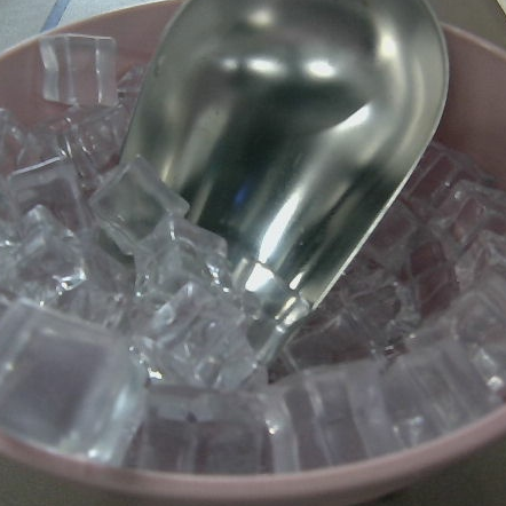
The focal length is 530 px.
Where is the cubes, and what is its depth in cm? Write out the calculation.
Pixel: (53, 371)
Endpoints: (29, 443), (79, 321)
Apparent span = √((79 - 29)² + (443 - 321)²) = 132 px
Actual span ≈ 2.3 cm
Depth = focal length · actual span / apparent span = 530 · 2.3 / 132 = 9.2 cm
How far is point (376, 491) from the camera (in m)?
0.105
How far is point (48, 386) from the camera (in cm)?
9.2
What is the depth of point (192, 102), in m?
0.178
